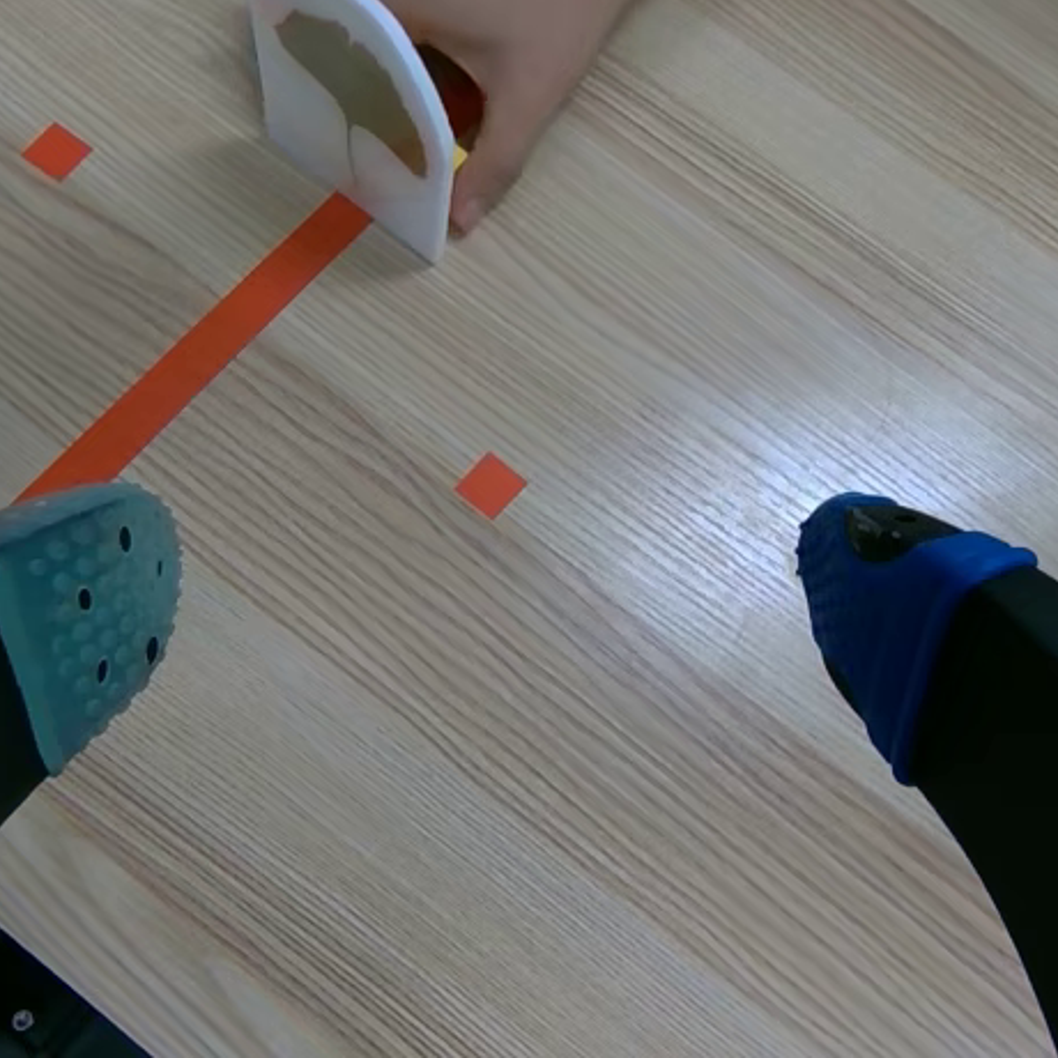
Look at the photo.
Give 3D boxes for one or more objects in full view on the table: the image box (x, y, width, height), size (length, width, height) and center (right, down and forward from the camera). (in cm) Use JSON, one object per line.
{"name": "green leaf cutout", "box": [276, 12, 152, 165], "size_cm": [6.2, 0.8, 8.4], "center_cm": [-6.2, -14.4, 32.8]}

